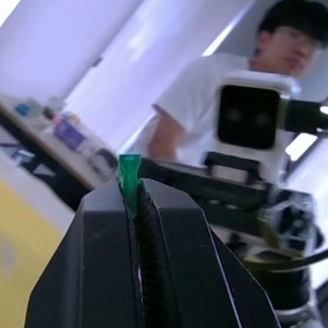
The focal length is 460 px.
Q: I'd like to know which is nearer the camera: pixel (270, 129) or pixel (93, 254).
A: pixel (93, 254)
Q: Which is further into the scene, pixel (155, 234) or pixel (267, 130)?
A: pixel (267, 130)
Q: Using depth, how far is pixel (203, 178) from pixel (239, 131)?
A: about 4.8 cm
Q: Which of pixel (248, 316) and pixel (239, 131) is at the front, depth-wise?
A: pixel (248, 316)
Q: How far is pixel (203, 178) from where the picture was taken?
A: about 26.7 cm
Q: How long would a straight line from pixel (93, 254) to pixel (155, 234) be?
A: about 1.3 cm
